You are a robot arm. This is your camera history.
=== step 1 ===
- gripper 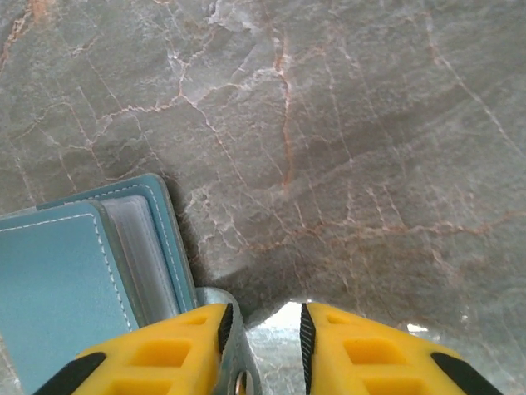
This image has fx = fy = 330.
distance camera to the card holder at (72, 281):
9.5cm.
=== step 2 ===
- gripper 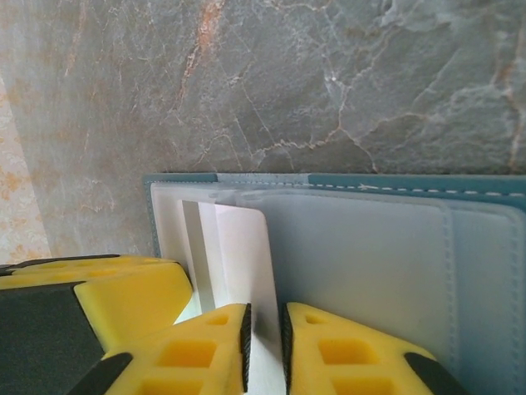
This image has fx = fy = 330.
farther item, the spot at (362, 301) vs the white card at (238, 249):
The white card at (238, 249).
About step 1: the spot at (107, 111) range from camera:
11.0cm.
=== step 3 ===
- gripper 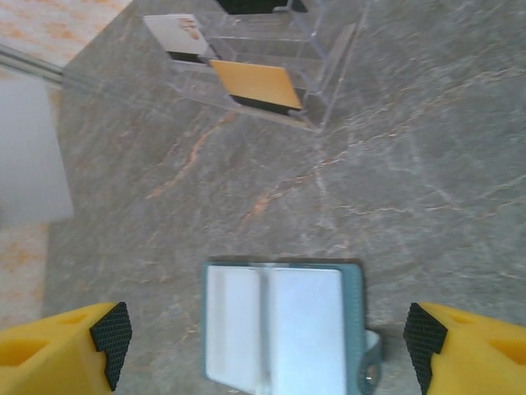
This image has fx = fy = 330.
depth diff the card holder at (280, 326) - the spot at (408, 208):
4.3cm.
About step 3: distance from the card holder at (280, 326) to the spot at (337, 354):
4.8cm.
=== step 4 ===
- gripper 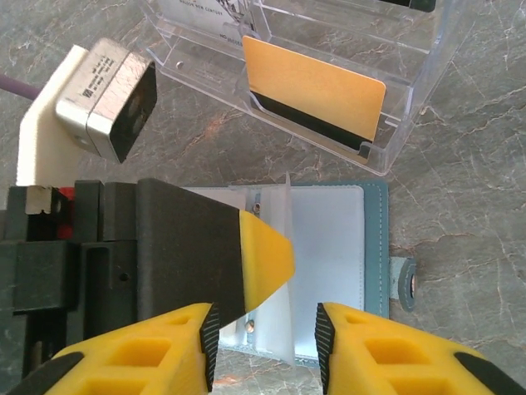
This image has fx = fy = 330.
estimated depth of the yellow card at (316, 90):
17.4cm.
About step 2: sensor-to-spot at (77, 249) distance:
35.2cm.
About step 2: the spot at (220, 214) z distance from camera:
10.3cm.
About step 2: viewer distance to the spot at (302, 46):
7.8cm.
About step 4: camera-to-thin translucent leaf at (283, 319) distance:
16.5cm.
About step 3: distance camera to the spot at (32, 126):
16.5cm.
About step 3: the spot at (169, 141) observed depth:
38.4cm.
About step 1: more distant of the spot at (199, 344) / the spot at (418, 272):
The spot at (418, 272).
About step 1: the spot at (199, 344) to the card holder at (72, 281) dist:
5.2cm.
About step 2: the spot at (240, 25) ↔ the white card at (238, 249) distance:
6.5cm.
